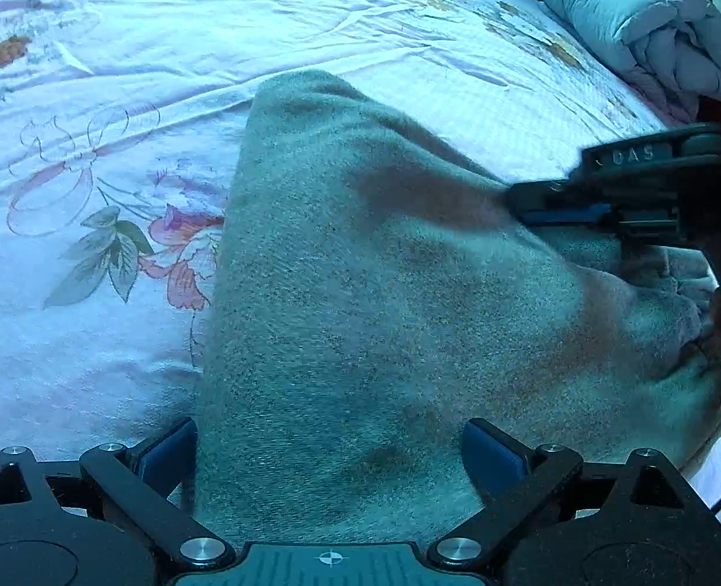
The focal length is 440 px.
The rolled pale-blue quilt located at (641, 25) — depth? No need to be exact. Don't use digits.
Sixty-seven centimetres
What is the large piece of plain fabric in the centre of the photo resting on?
It is resting on a sheet with a floral pattern.
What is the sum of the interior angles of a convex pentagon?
540 degrees
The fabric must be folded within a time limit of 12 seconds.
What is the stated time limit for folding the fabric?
12 seconds
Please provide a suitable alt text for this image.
Grey-green cloth on a floral sheet, viewed from a gripper-mounted camera.
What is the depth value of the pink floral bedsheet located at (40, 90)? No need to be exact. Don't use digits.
Twenty-three centimetres
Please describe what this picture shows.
A grey-green piece of fabric lies on a pale floral sheet, with black gripper parts along the bottom edge, another black device at the right, and a bundled pale-blue quilt in the upper right corner.
